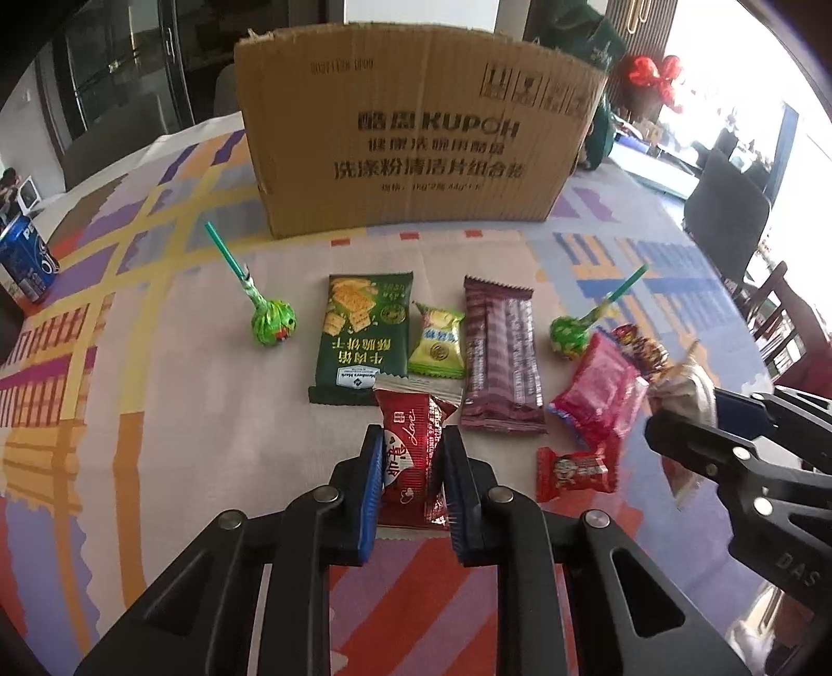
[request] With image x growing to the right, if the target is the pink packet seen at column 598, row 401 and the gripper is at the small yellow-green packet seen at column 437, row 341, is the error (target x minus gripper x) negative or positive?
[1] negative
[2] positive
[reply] [2] positive
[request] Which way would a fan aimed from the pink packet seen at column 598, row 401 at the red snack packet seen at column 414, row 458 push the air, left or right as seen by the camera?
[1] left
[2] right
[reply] [1] left
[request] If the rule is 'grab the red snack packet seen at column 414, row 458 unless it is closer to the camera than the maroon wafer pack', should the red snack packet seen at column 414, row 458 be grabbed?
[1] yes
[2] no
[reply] [2] no
